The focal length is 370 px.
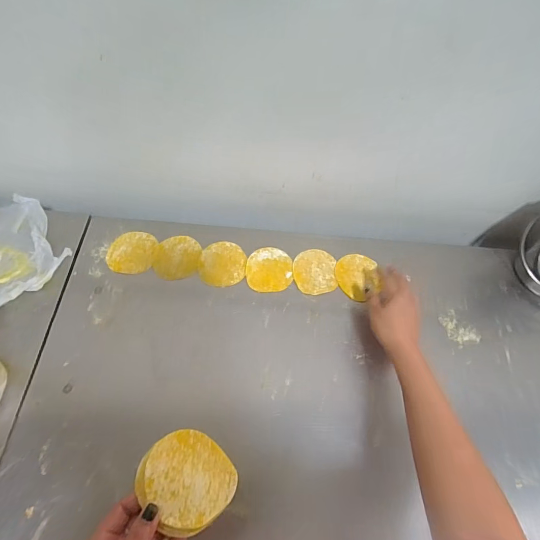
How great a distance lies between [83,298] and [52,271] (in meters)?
0.064

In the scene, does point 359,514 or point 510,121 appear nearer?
point 359,514

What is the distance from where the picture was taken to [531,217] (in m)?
0.595

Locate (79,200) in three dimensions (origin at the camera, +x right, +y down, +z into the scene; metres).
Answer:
(-0.370, -0.134, 0.720)

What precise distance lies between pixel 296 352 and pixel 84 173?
51.8cm

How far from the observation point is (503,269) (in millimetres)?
629

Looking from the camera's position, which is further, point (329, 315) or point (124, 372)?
point (329, 315)

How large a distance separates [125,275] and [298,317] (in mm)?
280

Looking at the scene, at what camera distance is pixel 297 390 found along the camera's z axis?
519mm

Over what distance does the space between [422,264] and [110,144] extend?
23.74 inches

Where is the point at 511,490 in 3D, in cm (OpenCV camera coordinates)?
(30.2, 27.7, 46.4)

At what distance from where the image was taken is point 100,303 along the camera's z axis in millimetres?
559

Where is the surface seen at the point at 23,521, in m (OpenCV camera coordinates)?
(-0.279, 0.285, 0.419)

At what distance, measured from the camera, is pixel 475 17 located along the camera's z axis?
0.656 m

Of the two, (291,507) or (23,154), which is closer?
(291,507)

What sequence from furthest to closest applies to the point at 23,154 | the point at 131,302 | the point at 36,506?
the point at 23,154 → the point at 131,302 → the point at 36,506

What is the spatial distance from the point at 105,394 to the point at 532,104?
2.967ft

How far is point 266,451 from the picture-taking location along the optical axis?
484 mm

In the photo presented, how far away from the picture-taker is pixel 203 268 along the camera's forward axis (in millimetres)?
601

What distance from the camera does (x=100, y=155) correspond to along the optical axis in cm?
70.2

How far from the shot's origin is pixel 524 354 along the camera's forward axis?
55.7 cm

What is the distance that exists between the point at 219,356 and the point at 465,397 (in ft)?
1.165

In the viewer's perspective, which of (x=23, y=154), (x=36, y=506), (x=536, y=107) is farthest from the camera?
(x=536, y=107)
